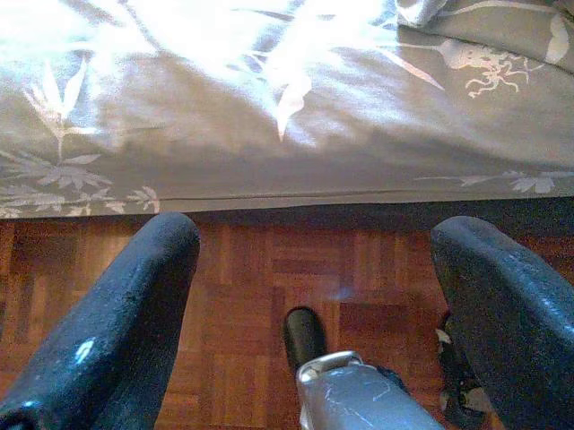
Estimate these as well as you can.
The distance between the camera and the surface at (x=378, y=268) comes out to 69.1 centimetres.
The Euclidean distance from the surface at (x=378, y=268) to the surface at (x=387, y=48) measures 48.8 centimetres.
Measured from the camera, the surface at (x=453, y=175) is 32.9 centimetres away.
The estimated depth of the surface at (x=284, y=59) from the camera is 27.4 centimetres.
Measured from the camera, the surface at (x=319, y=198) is 39.5 centimetres away.
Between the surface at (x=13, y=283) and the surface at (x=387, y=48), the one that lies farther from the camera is the surface at (x=13, y=283).
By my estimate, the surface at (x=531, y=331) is 6.3 centimetres from the camera.
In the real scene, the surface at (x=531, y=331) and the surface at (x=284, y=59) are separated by 25.6 centimetres, point to point.
